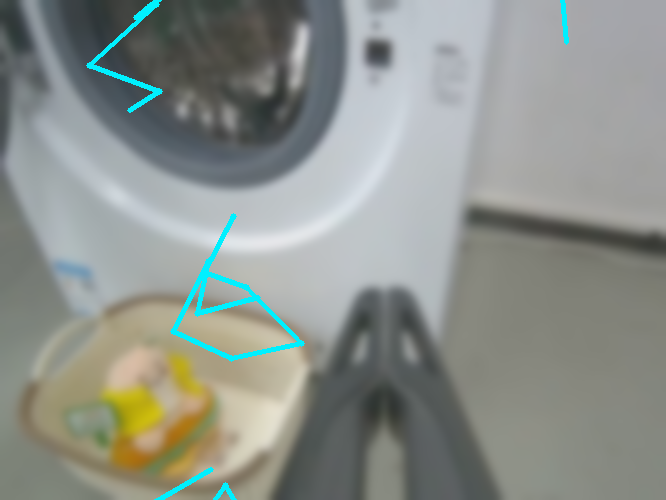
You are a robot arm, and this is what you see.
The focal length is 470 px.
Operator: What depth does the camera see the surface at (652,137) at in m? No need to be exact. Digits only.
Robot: 0.84
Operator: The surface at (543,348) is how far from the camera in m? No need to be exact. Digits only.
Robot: 0.77
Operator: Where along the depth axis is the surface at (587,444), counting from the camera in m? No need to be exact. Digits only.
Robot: 0.62
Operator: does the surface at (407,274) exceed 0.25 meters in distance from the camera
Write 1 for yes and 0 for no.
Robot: 1
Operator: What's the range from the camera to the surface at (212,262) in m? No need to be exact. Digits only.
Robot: 0.63
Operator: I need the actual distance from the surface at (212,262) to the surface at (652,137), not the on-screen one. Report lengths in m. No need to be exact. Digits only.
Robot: 0.82
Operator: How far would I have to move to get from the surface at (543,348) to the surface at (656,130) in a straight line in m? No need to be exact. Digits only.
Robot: 0.46
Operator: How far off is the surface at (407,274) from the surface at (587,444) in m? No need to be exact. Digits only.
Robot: 0.38
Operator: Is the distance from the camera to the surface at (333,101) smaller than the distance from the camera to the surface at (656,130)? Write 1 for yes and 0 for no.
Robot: 1
